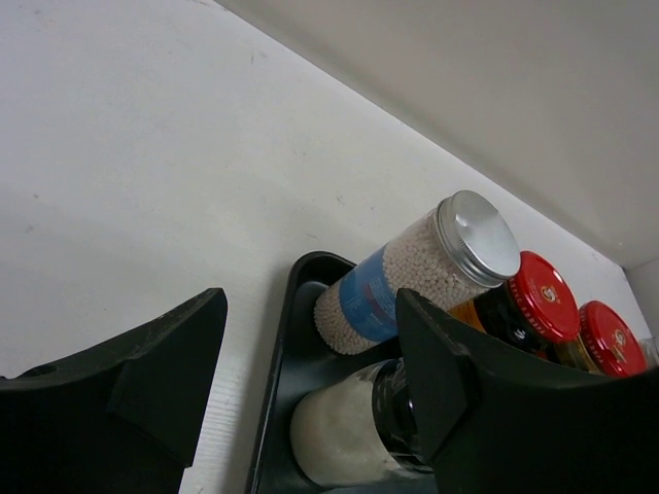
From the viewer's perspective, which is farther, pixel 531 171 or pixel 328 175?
pixel 531 171

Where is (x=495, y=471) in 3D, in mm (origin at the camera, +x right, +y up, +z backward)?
(30, -38, -69)

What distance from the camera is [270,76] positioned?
451mm

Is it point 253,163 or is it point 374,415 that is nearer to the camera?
point 374,415

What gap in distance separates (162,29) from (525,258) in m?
0.391

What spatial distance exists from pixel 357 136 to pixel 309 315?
0.261 m

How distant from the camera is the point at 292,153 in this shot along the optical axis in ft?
1.337

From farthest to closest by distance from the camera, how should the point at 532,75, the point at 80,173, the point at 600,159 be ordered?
the point at 600,159
the point at 532,75
the point at 80,173

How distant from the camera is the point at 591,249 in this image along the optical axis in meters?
0.746

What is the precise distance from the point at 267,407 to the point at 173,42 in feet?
1.160

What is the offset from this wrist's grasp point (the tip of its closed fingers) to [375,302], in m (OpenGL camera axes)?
(0.040, -0.016, -0.115)

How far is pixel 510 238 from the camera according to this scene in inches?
9.49

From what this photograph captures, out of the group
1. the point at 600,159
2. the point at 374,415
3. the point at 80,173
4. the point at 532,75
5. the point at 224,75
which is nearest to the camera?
the point at 374,415

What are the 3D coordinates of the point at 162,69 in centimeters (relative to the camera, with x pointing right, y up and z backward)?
(-14.7, 16.8, -36.5)

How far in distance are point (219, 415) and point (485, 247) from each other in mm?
187

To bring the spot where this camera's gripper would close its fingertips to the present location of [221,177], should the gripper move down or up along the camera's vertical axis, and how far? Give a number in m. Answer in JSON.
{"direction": "up", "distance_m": 0.081}

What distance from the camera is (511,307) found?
0.849ft

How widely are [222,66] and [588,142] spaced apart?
1.768 feet

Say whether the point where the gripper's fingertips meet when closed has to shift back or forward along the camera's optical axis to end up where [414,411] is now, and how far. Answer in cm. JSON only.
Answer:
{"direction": "back", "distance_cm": 2.8}

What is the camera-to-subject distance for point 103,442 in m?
0.067

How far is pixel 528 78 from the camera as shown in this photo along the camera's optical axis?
1.744ft

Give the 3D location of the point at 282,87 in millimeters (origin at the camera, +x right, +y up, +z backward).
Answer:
(-44, 187, -454)

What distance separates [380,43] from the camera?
51.5cm

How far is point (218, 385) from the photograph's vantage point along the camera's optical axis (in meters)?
0.257

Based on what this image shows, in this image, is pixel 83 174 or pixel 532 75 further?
pixel 532 75

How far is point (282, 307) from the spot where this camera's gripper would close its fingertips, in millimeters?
141

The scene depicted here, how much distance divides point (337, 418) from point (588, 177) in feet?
2.100
